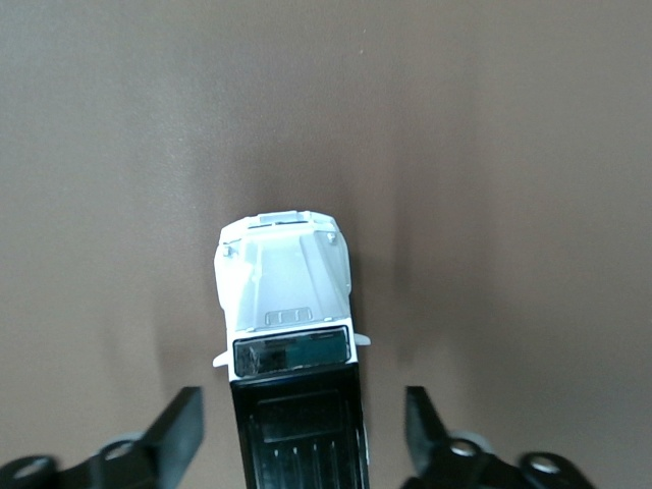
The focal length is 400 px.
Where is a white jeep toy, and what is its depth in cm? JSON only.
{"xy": [290, 346], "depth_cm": 13.5}
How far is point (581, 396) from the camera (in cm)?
20.2
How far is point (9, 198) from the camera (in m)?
0.159
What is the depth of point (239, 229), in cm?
15.4
